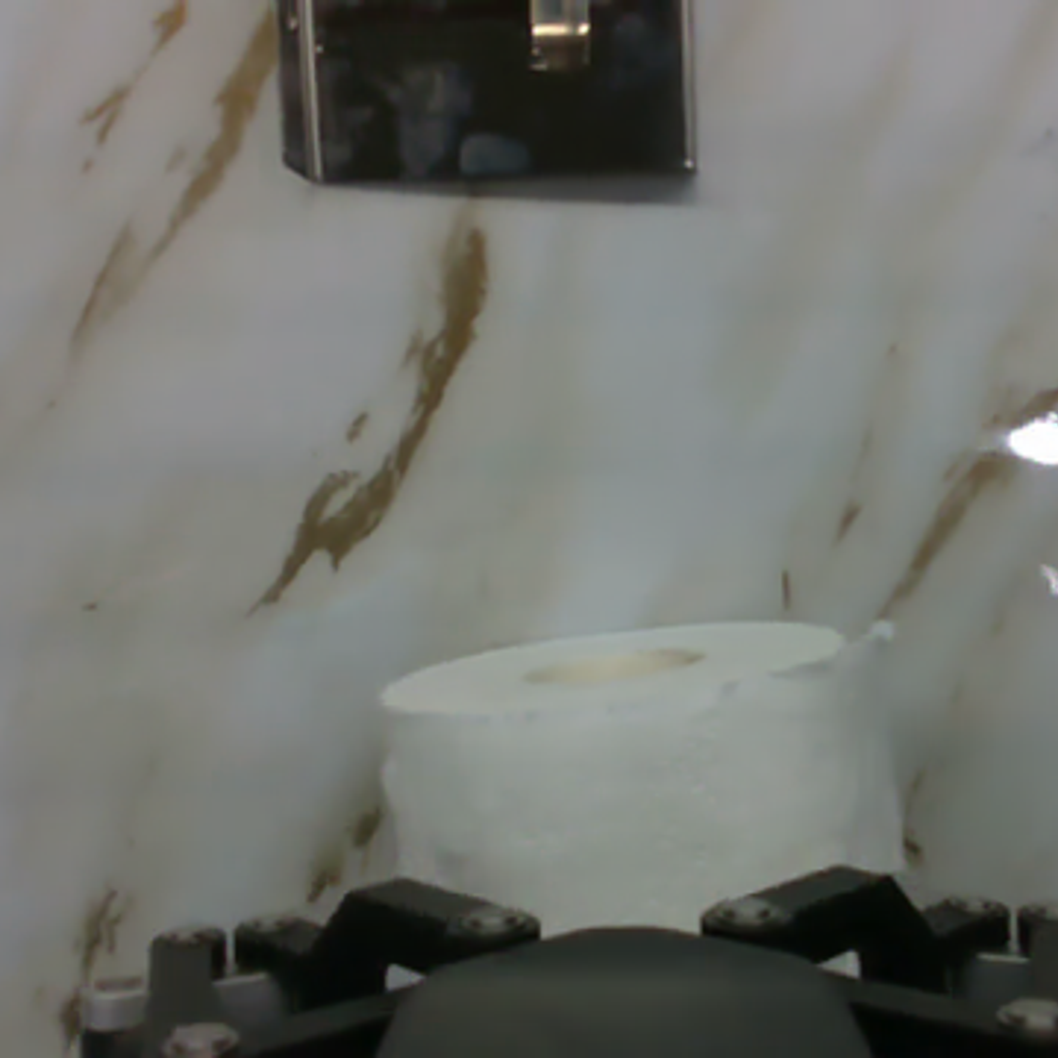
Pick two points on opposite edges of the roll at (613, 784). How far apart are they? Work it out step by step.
Physical span ≈ 10.7 cm
Edge pixels: (390, 801), (891, 763)
Apparent span = √((891 − 390)² + (801 − 763)²) = 502 px
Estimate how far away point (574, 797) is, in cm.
24.5
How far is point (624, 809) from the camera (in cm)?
24.5
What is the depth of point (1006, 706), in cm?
35.2
